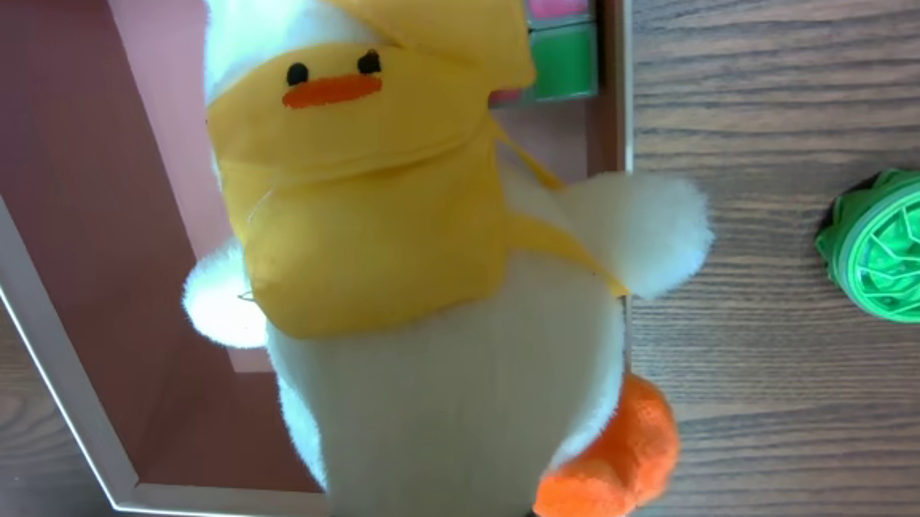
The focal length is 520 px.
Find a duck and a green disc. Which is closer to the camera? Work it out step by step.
Duck: at (420, 311), depth ~ 7.4 cm
Green disc: at (887, 249), depth ~ 17.1 cm
Compare the depths: 7.4 < 17.1
Closer to the camera: duck
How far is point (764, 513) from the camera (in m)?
0.255
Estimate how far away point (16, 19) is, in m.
0.170
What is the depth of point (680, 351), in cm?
22.8
